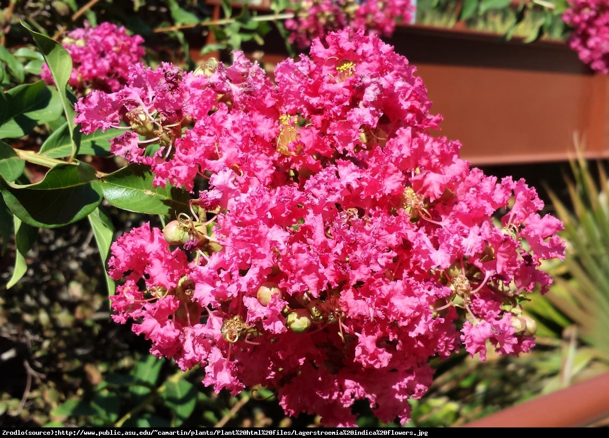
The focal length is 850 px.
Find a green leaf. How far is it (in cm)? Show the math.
Pixel: (60, 78)
Endpoints: (22, 22), (75, 155)
Span in pixels = sqrt((75 - 22)^2 + (155 - 22)^2) = 143 px
True span: about 5.5 cm
Distance = focal length * true span / span in pixels = 850 * 5.5 / 143 = 32.7 cm
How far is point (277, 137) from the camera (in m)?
0.308
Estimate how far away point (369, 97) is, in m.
0.301
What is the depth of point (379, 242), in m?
0.289
